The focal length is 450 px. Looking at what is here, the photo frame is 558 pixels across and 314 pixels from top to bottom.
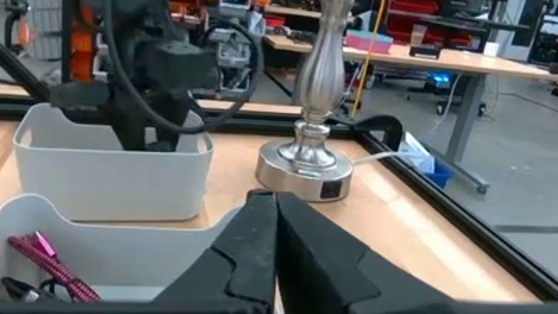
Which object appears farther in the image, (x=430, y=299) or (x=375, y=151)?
(x=375, y=151)

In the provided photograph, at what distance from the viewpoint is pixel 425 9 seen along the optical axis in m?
3.601

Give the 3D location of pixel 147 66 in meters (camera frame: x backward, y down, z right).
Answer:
(-0.398, -0.083, -0.120)

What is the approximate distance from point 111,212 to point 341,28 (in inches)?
13.10

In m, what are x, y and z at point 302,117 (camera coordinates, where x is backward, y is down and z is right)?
(-0.587, -0.051, 0.028)

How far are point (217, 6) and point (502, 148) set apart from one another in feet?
8.635

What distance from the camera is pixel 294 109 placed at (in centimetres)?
87.0

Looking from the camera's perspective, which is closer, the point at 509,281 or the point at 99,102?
the point at 99,102

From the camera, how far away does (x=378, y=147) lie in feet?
2.459

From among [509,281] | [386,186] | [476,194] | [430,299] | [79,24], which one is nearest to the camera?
[430,299]

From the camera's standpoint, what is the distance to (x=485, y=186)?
9.374ft

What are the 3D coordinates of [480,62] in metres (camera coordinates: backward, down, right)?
(-2.797, -0.570, 1.184)

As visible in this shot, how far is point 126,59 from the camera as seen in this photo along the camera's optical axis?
39.0cm

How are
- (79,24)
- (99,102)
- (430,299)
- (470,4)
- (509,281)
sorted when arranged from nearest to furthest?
(430,299), (99,102), (509,281), (79,24), (470,4)

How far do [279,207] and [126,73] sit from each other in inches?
13.35

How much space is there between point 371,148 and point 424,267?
31.0cm

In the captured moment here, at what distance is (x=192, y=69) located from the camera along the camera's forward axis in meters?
0.399

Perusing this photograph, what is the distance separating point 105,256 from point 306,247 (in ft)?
1.070

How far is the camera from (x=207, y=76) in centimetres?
41.5

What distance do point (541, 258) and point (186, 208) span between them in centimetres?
224.4

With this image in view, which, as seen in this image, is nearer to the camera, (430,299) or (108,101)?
(430,299)

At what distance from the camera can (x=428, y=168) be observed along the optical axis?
2398mm

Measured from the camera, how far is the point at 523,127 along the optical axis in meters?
4.377
